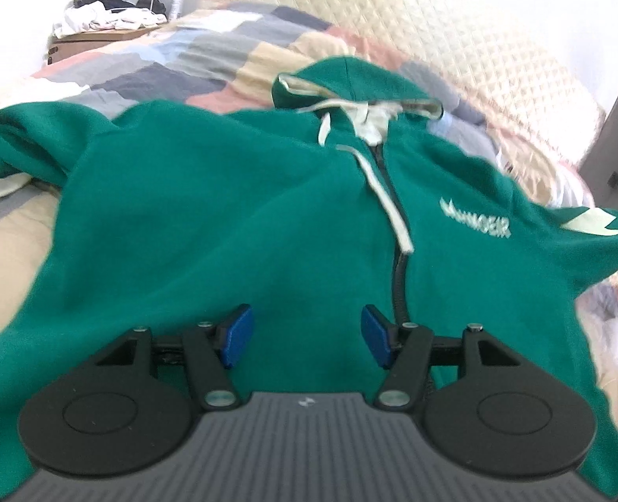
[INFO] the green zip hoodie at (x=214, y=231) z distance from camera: 18 centimeters.
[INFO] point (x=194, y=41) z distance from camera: 50 centimeters.
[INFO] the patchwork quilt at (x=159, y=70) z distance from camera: 42 centimeters.
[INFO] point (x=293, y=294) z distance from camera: 18 centimeters.
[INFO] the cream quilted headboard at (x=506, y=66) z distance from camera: 76 centimeters.
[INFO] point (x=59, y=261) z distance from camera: 13 centimeters.
